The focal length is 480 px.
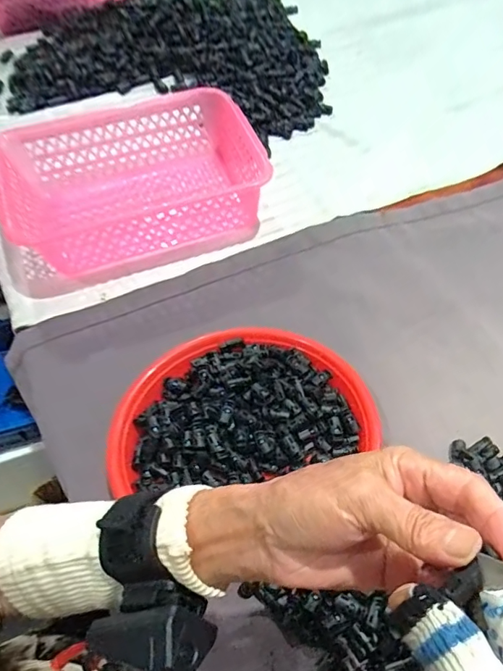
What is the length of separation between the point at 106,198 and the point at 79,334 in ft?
0.81

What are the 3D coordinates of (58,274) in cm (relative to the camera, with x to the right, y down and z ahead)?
(-23.6, -6.2, 68.2)

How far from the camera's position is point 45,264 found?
683mm

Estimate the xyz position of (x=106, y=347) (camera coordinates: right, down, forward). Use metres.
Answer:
(-0.156, 0.022, 0.570)

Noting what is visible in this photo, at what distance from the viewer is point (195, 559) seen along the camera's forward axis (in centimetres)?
23.9

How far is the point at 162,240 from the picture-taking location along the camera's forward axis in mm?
667

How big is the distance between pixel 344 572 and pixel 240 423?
0.892 feet

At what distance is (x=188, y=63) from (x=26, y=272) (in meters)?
0.48

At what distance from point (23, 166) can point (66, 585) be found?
62.7 centimetres

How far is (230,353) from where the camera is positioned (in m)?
0.53

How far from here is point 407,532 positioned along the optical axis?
175mm

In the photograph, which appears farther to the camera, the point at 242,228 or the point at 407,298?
the point at 242,228

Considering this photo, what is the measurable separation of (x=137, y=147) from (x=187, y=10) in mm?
376

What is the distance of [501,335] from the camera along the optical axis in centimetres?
54.8

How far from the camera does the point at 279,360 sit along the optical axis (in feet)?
1.69

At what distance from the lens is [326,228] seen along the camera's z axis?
0.67 meters

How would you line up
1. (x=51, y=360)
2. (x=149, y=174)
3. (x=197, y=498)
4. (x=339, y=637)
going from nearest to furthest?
(x=197, y=498) → (x=339, y=637) → (x=51, y=360) → (x=149, y=174)

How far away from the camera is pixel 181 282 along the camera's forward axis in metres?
0.64

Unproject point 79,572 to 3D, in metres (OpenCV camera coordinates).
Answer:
(-0.097, 0.136, 0.263)

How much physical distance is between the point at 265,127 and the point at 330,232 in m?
0.26

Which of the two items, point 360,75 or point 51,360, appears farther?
point 360,75

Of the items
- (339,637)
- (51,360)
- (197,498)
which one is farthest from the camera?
(51,360)

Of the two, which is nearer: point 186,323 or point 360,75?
point 186,323
